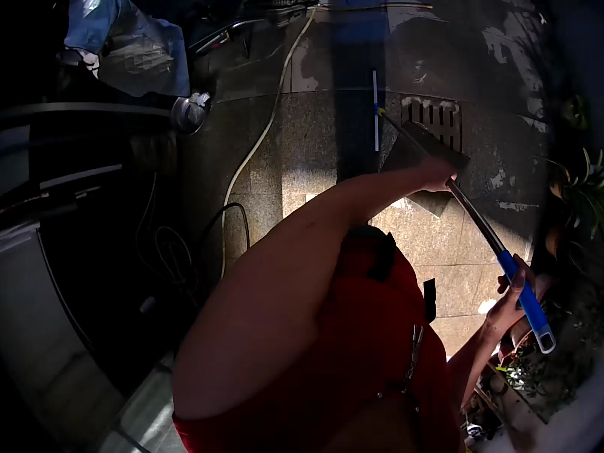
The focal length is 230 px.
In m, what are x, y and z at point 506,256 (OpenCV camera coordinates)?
(0.315, 0.053, 0.255)

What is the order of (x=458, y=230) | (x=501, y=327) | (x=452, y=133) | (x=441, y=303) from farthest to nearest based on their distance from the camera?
1. (x=441, y=303)
2. (x=458, y=230)
3. (x=452, y=133)
4. (x=501, y=327)

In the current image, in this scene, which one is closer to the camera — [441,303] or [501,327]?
[501,327]

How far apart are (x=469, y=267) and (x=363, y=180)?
57.35 inches

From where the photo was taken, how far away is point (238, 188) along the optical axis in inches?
56.58

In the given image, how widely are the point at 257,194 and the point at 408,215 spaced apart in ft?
3.067

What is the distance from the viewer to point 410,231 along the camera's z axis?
1.314 metres

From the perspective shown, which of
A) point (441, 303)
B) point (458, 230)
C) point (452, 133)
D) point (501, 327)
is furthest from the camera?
point (441, 303)

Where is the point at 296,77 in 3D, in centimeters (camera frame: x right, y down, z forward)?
(-5.4, -87.0, 116.5)

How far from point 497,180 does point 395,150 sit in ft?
2.420

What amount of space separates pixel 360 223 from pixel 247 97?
1232mm

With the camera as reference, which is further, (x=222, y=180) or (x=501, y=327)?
(x=222, y=180)

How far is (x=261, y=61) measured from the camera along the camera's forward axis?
119.8 cm

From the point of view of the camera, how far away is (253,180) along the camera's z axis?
1.409m

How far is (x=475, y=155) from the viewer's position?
1.067 metres

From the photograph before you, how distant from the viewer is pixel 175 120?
4.362ft

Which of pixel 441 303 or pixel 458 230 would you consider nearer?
pixel 458 230

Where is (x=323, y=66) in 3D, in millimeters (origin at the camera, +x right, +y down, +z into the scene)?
(105, -945, 1133)

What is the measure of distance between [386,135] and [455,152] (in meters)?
0.447

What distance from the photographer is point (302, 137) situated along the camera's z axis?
1.273 metres

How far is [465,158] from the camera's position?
1.089m

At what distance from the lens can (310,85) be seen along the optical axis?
45.62 inches

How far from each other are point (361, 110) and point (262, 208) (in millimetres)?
836
